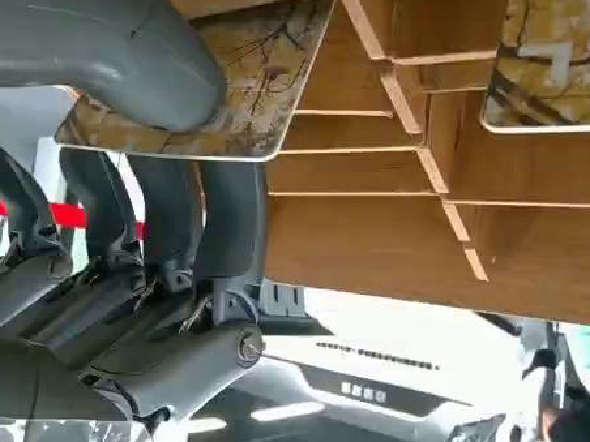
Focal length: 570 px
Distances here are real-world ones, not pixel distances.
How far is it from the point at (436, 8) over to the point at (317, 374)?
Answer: 550.4 cm
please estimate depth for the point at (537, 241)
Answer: 20.1 cm
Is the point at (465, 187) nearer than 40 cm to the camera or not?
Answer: Yes
